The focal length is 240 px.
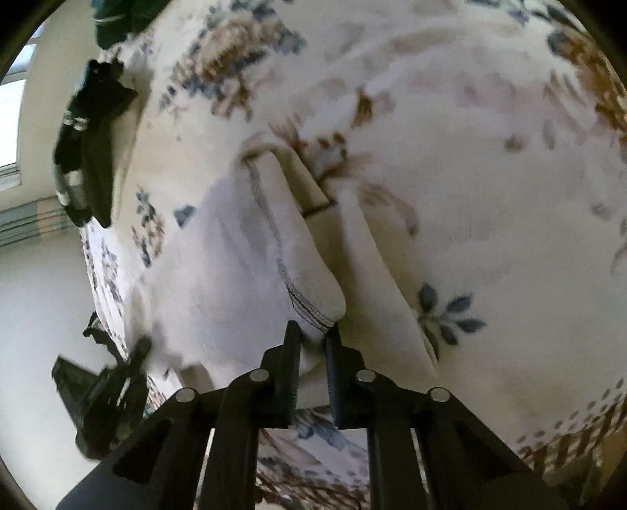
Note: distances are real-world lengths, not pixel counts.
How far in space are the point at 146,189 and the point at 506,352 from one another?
453 mm

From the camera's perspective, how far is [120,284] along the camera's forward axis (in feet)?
1.41

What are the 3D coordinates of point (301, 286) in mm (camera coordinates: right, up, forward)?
(-6, -11, 124)

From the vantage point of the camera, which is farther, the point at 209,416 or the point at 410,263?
the point at 410,263

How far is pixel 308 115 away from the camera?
0.16 meters

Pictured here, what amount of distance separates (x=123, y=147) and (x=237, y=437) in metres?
0.46

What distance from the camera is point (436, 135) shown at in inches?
4.57

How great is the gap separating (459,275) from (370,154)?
94 mm

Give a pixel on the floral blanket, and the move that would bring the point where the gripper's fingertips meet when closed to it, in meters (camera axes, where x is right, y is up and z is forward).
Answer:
(490, 177), offset (0.102, 0.087, -0.025)

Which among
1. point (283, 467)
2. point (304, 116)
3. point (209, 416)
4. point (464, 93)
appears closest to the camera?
point (209, 416)

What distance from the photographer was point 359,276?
13.8 centimetres

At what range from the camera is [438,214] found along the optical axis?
0.416ft

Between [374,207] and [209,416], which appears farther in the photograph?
[374,207]

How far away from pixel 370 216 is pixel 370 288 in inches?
1.84

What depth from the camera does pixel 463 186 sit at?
115 millimetres

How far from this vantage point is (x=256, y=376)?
7.7 cm

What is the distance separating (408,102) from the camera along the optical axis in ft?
0.39

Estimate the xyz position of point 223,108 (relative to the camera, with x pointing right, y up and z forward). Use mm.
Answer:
(-90, 157, 194)
